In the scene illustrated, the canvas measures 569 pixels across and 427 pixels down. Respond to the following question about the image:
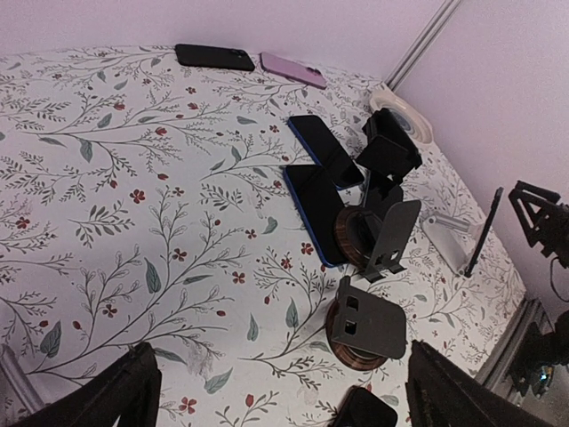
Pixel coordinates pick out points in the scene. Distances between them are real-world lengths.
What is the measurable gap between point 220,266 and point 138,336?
107 mm

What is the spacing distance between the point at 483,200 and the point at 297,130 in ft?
1.769

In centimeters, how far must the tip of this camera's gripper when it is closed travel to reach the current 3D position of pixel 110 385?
5.6

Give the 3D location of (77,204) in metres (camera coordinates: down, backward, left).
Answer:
(-0.005, -0.259, 0.206)

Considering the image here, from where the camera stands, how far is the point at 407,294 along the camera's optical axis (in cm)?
37.4

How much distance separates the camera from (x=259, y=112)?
18.04 inches

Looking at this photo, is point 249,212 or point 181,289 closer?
point 181,289

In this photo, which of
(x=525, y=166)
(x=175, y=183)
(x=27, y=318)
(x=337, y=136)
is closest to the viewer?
(x=27, y=318)

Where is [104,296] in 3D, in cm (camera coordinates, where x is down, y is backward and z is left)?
(7.6, -22.6, 15.4)

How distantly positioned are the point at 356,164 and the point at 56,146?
1.434 feet

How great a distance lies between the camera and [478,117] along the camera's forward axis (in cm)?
63.4

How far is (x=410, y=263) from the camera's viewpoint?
0.410 meters

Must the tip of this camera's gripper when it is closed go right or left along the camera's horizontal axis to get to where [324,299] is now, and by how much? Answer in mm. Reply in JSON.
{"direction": "right", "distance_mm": 46}

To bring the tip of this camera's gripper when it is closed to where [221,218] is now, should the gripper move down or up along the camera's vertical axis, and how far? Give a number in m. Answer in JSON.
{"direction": "up", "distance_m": 0.042}

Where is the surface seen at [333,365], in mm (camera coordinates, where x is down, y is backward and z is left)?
(159, -278, -53)

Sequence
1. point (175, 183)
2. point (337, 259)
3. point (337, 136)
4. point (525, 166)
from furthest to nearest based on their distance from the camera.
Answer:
point (525, 166) → point (337, 136) → point (337, 259) → point (175, 183)

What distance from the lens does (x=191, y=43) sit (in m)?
0.494

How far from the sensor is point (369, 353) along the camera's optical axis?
288 millimetres

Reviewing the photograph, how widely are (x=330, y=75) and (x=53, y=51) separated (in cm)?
58.2

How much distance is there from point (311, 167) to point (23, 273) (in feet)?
1.209

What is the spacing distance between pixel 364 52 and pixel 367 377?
726mm

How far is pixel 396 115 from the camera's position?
669 mm

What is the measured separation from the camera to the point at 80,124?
0.309m

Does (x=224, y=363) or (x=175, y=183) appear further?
(x=175, y=183)

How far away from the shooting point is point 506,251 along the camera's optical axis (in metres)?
0.609

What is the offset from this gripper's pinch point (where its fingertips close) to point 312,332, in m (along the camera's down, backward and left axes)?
(0.073, -0.197, -0.031)
